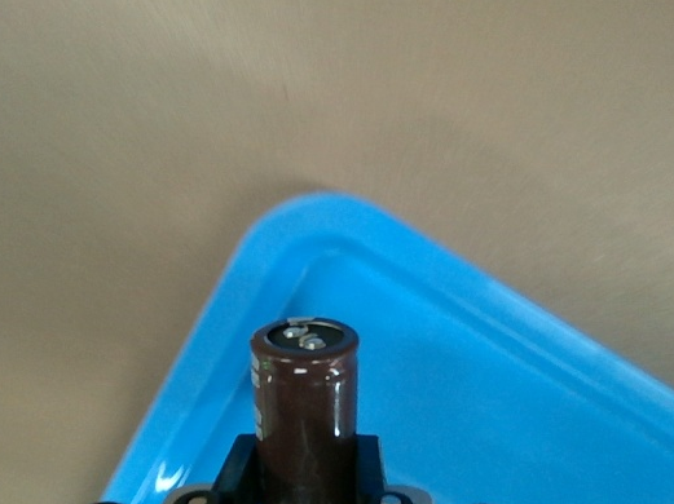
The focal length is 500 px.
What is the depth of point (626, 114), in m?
0.18
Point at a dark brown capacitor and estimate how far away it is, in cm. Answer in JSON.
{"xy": [303, 374], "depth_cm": 12.8}
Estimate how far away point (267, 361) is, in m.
0.13
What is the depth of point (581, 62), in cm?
18.2
